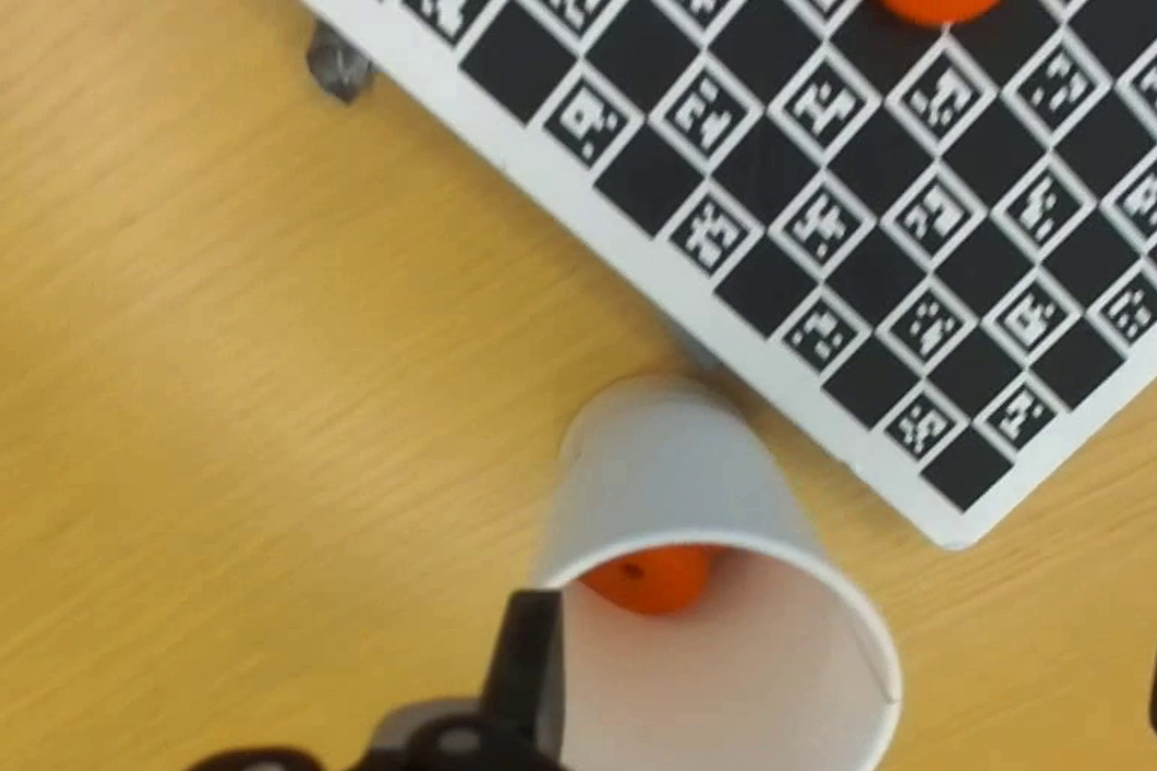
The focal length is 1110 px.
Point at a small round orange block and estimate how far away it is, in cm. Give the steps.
Pixel: (652, 581)
Edge pixels: (592, 591), (710, 575)
Size in pixels = sqrt((710 - 592)^2 + (591 - 575)^2) = 119 px
Physical size: about 3.5 cm
Depth = focal length * physical size / size in pixels = 1110 * 3.5 / 119 = 32.6 cm
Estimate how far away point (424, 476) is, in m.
0.324
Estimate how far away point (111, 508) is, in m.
0.323
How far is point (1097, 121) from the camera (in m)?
0.270
